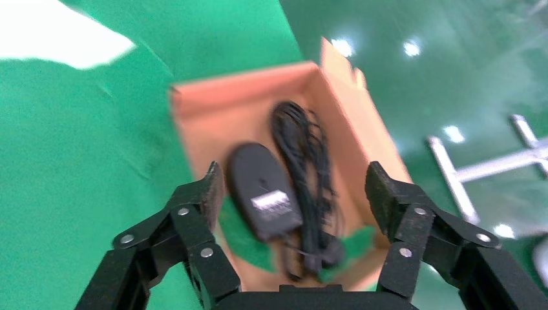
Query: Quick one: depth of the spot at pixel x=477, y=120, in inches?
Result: 22.3 in
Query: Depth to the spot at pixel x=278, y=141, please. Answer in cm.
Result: 34.4 cm
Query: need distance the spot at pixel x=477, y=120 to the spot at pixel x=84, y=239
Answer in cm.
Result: 67.9 cm
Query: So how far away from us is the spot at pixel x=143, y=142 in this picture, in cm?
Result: 31.0 cm
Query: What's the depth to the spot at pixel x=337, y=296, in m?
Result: 0.070 m
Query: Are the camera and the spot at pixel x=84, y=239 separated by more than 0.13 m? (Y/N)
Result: Y
